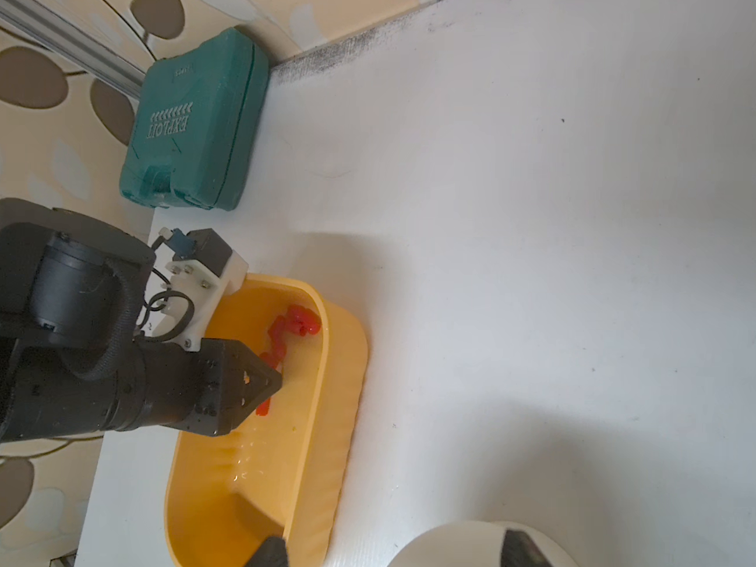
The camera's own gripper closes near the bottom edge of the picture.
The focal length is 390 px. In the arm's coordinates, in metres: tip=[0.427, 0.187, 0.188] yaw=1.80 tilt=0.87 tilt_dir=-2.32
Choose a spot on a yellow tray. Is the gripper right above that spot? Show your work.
Yellow tray: at (257, 481)
Where the gripper would land: (551, 484)
Offset right in the picture ≈ -0.278 m
Offset up in the picture ≈ -0.018 m
Picture right, in the arm's axes = (cos(yaw), sin(yaw)) = (cos(1.80), sin(1.80)) = (-0.227, 0.974)
Picture up, in the arm's axes = (-sin(yaw), cos(yaw)) = (-0.974, -0.227)
Move = offset right × picture right + offset up × picture up = -0.278 × (-0.227, 0.974) + (-0.018) × (-0.974, -0.227) = (0.081, -0.267) m
New position = tip + move = (0.427, 0.187) + (0.081, -0.267) = (0.508, -0.080) m
Distance to move = √(0.081² + (-0.267)²) = 0.279 m
Lined up (within 0.02 m)? 0.279 ≥ 0.02, so no
